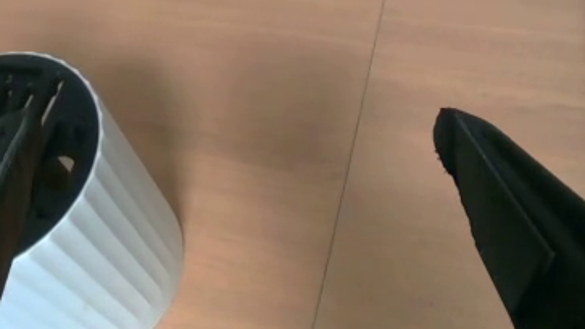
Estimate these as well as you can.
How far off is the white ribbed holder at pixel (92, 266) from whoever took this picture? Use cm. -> 28.5 cm
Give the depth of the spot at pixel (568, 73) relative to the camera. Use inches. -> 19.5 in
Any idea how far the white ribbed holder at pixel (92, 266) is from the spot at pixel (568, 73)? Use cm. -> 42.7 cm
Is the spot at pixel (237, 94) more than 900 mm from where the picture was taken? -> no
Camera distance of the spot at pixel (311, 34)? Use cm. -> 53.3 cm
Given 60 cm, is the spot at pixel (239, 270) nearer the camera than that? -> yes
